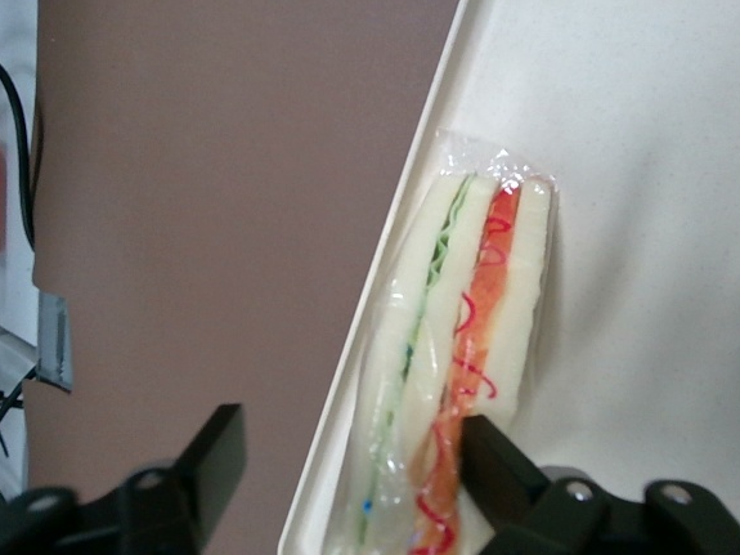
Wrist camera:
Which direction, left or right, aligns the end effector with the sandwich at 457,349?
right
